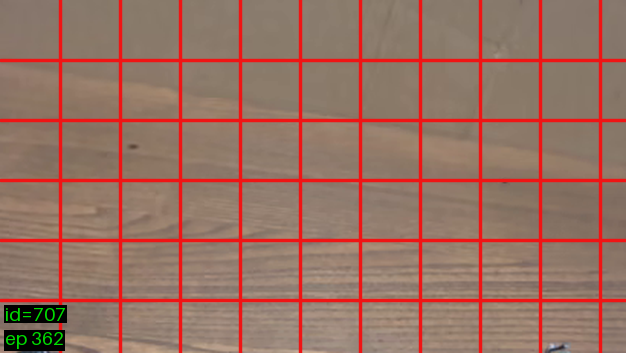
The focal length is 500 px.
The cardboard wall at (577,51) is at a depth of 61.7 centimetres.
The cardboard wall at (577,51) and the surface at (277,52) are 36.7 centimetres apart.
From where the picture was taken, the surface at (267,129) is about 55.3 centimetres away.
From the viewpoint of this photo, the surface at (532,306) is 38.4 centimetres away.
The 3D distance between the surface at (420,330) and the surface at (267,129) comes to 29.6 centimetres.
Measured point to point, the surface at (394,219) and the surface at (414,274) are 7.3 centimetres apart.
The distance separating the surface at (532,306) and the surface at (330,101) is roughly 33.8 centimetres.
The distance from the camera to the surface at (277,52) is 58.4 centimetres.
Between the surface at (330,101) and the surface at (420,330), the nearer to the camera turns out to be the surface at (420,330).
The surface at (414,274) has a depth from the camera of 38.6 centimetres.
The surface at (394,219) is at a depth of 44.9 centimetres.
